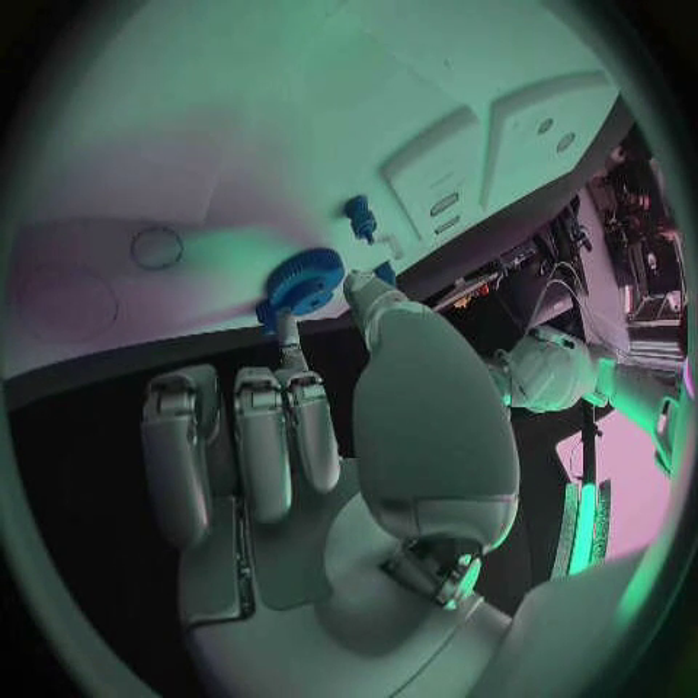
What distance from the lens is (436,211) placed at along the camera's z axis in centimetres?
12.0

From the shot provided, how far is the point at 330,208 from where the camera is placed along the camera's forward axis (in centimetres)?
9.4

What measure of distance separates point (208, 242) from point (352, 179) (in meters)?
0.072

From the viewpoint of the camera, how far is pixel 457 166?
8.2cm

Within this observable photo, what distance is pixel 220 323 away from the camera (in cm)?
14.8

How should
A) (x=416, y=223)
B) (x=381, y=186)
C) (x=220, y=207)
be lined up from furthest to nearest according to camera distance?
(x=416, y=223)
(x=381, y=186)
(x=220, y=207)

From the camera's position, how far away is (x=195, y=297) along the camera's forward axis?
100 millimetres

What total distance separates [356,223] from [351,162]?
1.10 inches

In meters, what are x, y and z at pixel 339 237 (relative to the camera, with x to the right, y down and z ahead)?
(-0.003, -0.059, 0.123)

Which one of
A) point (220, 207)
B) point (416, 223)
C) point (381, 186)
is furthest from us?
point (416, 223)

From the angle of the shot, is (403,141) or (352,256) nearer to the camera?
(403,141)

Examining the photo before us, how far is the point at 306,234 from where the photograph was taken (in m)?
0.105

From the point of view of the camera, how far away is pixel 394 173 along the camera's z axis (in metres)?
0.079

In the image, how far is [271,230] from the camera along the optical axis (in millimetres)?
89

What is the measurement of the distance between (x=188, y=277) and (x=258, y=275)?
0.045m

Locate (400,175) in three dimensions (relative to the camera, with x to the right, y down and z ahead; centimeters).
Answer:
(2.8, -6.8, 7.9)

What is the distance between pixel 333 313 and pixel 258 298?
153mm

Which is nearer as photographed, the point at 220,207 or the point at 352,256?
the point at 220,207

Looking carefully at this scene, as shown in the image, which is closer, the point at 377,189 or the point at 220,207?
the point at 220,207

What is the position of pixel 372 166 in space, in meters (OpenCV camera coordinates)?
(0.014, -0.069, 0.077)

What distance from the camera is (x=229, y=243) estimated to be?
0.081 m

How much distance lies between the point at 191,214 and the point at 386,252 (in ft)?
0.510

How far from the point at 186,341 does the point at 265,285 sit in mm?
99
